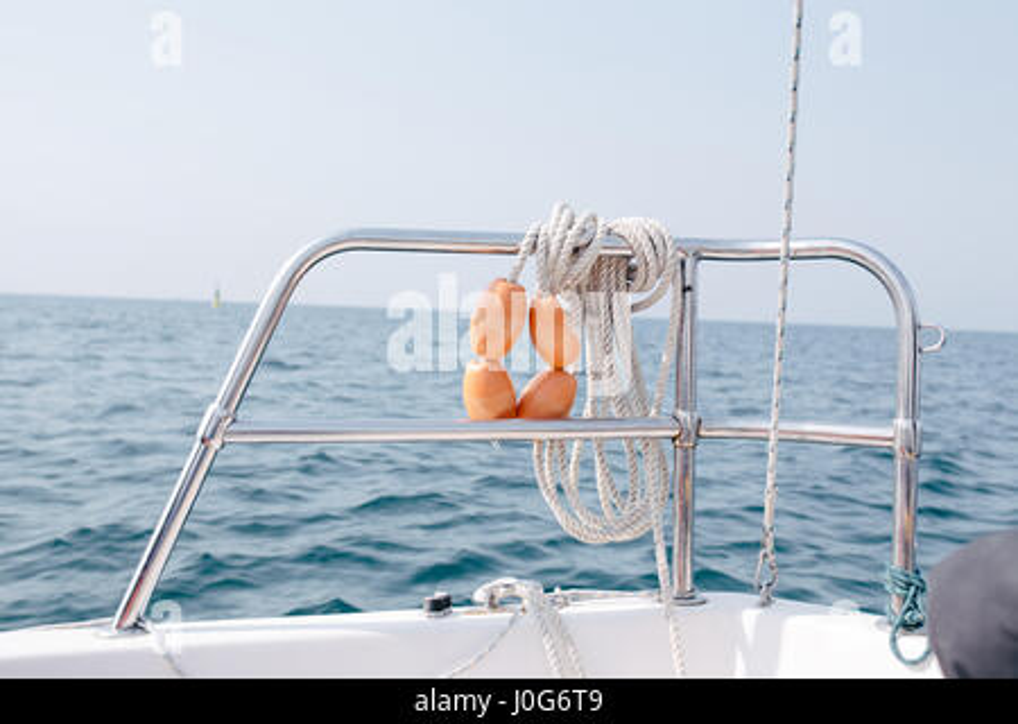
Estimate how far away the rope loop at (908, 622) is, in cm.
131.6
